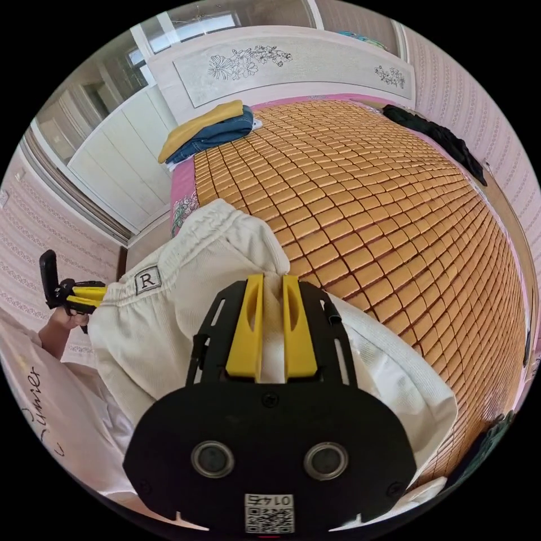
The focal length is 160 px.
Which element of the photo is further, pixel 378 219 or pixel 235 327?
pixel 378 219

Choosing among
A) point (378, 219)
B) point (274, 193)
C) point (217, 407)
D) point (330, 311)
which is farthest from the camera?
point (274, 193)

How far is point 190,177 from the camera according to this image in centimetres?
30.1

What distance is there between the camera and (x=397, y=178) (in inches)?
8.01

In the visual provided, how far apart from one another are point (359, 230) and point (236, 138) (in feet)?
1.322

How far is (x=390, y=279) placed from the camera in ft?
0.511

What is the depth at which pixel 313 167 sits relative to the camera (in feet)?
0.791

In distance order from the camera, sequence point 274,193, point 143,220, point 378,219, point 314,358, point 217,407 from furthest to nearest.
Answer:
point 143,220, point 274,193, point 378,219, point 314,358, point 217,407

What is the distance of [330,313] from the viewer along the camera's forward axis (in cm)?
8.4

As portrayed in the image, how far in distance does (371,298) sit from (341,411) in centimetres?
14.1

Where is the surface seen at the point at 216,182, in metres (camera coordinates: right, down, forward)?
(-0.108, -0.184, 0.267)

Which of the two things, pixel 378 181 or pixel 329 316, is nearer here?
pixel 329 316

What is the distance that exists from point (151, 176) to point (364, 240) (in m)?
1.286

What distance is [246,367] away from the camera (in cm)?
6.0

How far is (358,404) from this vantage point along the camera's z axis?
0.039 metres

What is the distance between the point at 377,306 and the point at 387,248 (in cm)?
7.8

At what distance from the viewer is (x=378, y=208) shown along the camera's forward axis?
190 millimetres

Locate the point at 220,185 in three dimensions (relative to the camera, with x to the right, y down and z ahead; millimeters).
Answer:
(-97, -171, 260)

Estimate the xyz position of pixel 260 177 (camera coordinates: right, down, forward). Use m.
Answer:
(-0.020, -0.176, 0.250)

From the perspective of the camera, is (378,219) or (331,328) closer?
(331,328)

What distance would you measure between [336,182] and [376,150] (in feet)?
0.606

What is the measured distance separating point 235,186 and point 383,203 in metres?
0.249

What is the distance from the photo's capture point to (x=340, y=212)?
19.8cm
